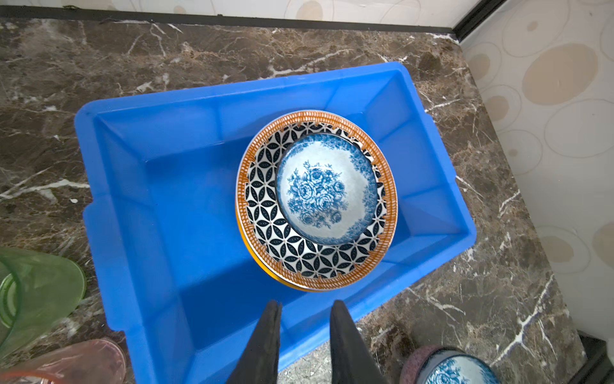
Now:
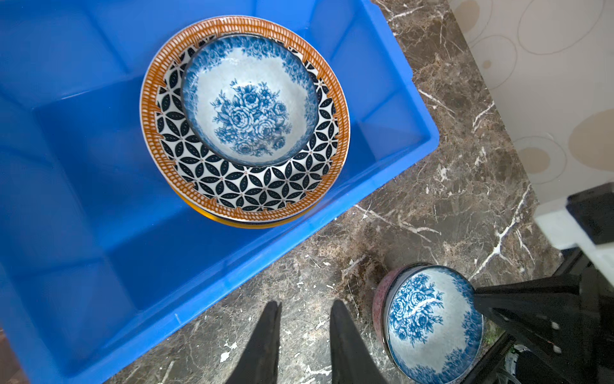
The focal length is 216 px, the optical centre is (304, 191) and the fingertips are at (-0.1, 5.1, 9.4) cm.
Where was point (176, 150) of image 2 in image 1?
[254, 214]
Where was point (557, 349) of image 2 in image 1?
out of view
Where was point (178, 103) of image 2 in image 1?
[260, 174]
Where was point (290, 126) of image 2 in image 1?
[346, 204]
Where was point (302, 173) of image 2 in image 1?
[350, 244]
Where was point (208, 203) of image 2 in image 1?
[277, 266]
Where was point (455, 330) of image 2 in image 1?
out of view
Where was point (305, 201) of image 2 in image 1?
[354, 274]
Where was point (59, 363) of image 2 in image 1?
out of view
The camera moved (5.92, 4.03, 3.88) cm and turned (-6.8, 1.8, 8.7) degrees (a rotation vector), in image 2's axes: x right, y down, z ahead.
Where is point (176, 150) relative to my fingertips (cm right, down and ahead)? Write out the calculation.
Same point in image 1: (254, 214)
Lens distortion: small
Without the rotation = (254, 214) rotated by (6.8, -1.8, -8.7) degrees = (249, 196)
Parallax in x = 249 - 176 = 73 px
Pixels from centre = 249 - 304 = -55 px
Depth = (focal length * move right - pixels from centre * move ahead) / parallax = (216 * 5.92 - (-55) * 3.88) / 73 = (1278.72 - (-213.4)) / 73 = 1492.12 / 73 = 20.4 cm
Right of the camera ≈ -12.1 cm
Down from the camera ≈ -3.7 cm
From the fingertips = (right, down, depth) - fingertips = (-12.1, -3.7, 20.4) - (-0.1, 5.1, 9.4) = (-12.0, -8.8, 11.0) cm
If I closed now, would that point be between the fingertips? no
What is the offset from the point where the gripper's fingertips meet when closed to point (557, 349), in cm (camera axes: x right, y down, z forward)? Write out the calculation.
Same point in image 1: out of view, so can't triangulate
Depth by eye ≈ 18.5 cm
Right of the camera ≈ 21.9 cm
Down from the camera ≈ 12.6 cm
From the fingertips = (right, down, depth) - fingertips = (21.9, 12.6, 18.5) - (-0.1, 5.1, 9.4) = (22.0, 7.5, 9.1) cm
If I closed now, would that point be between the fingertips? no
